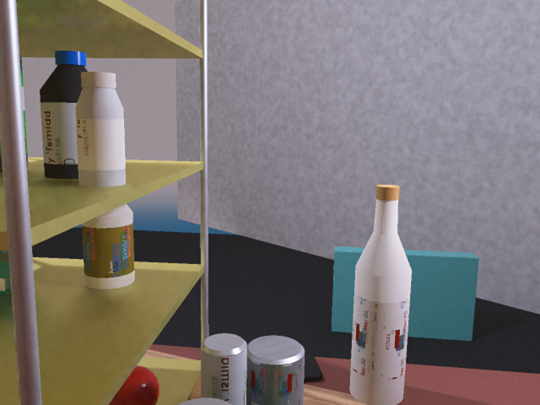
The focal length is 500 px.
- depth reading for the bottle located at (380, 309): 66.0 cm.
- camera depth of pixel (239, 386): 56.1 cm.
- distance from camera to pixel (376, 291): 65.9 cm.
